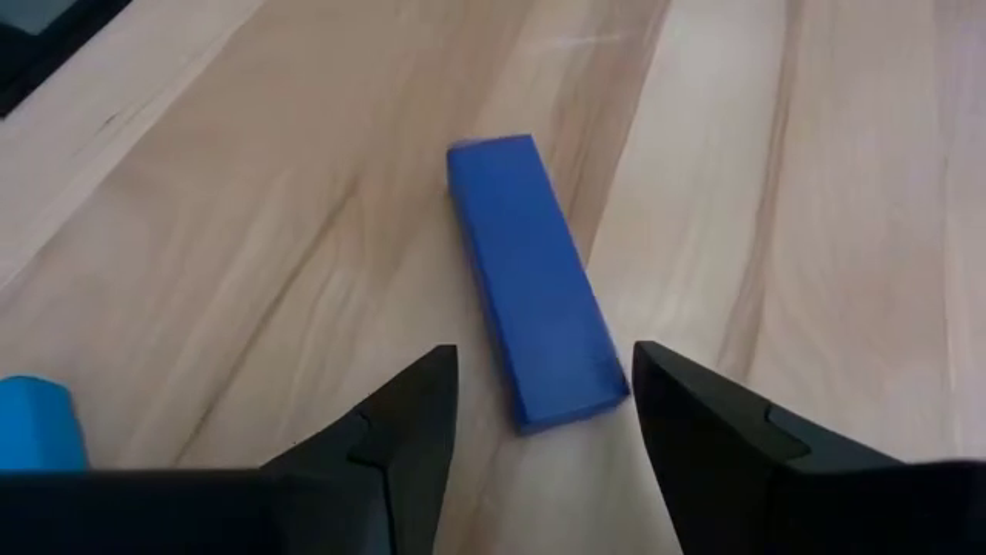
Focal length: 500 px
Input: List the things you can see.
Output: Blue block, black gripper fingers, bright blue object, dark object in the corner, wooden surface
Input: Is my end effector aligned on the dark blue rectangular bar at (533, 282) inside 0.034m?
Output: Yes
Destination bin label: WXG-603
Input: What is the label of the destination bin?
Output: The destination bin label is WXG-603.
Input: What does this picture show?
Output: A dark blue rectangular block lies on a light wooden surface between two black gripper fingers, with a bright blue object partly visible at the left edge.
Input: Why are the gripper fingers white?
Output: The gripper fingers are not white; they are black.
